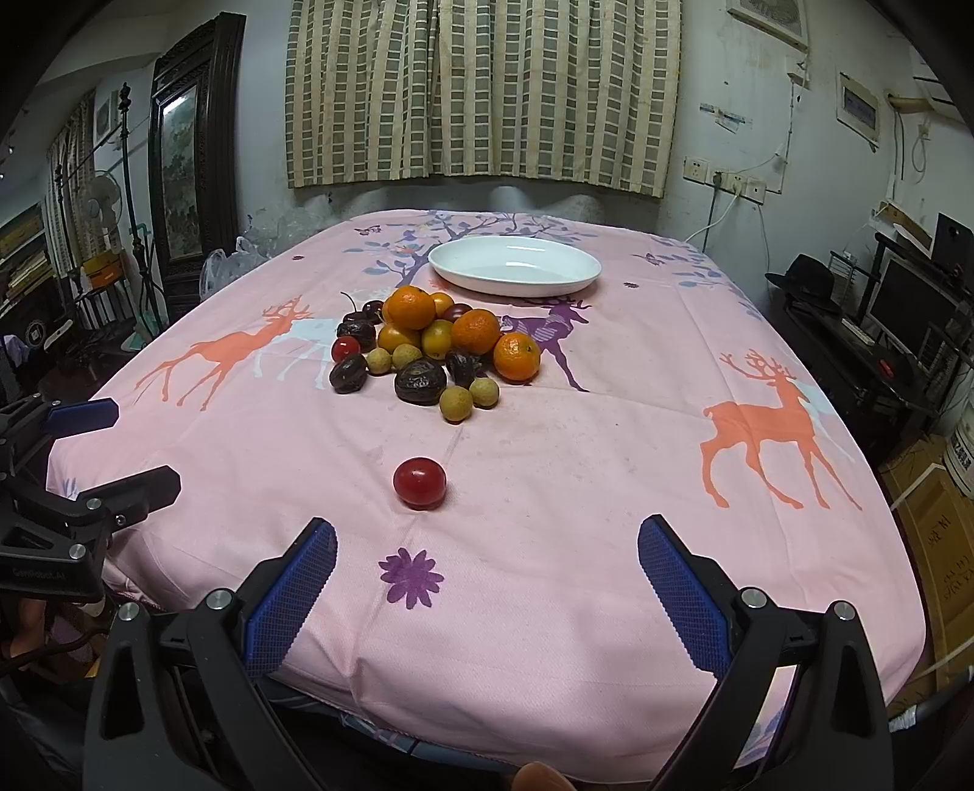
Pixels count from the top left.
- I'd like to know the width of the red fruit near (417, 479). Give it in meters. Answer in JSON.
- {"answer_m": 0.033}
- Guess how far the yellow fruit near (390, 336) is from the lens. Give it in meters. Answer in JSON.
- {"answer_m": 0.338}
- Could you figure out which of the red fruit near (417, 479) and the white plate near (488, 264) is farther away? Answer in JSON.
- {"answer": "white plate"}
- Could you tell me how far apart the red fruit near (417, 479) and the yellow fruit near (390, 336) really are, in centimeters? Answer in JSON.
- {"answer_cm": 17.4}
